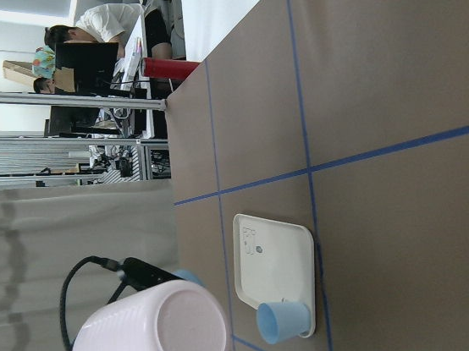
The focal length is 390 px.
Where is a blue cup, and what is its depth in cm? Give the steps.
Position in the image: (281, 320)
Opposite edges: (257, 323), (310, 323)
Span in pixels = 310 - 257 = 53 px
True span ≈ 10.0 cm
Depth = focal length · true span / span in pixels = 390 · 10.0 / 53 = 73.6 cm
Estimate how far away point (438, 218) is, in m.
0.51
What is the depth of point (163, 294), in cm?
30.7
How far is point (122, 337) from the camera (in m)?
0.30
